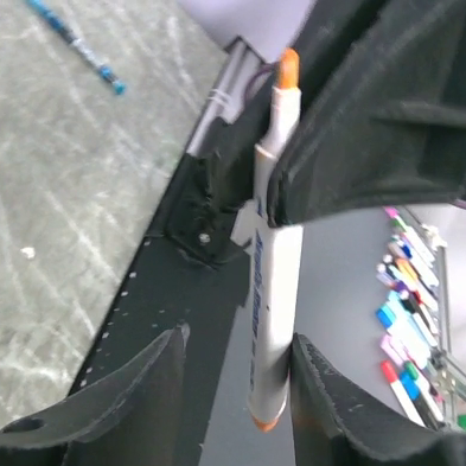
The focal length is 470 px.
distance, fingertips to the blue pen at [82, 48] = 42 centimeters
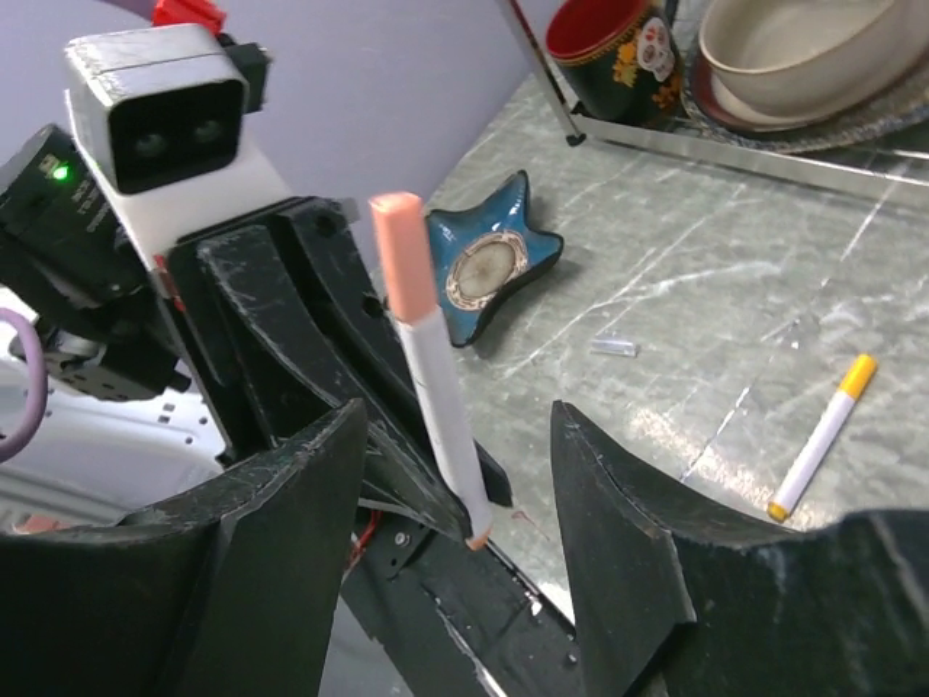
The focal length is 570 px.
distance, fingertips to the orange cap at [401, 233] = 5 centimeters
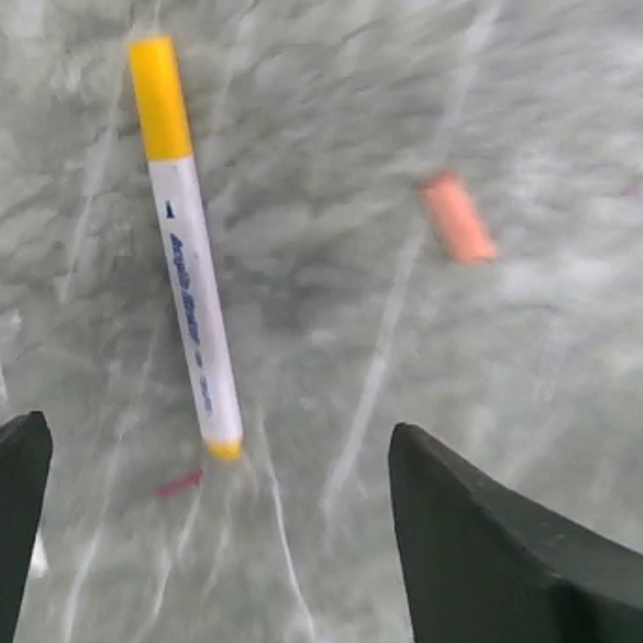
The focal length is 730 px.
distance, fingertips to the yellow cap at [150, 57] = 10 centimeters
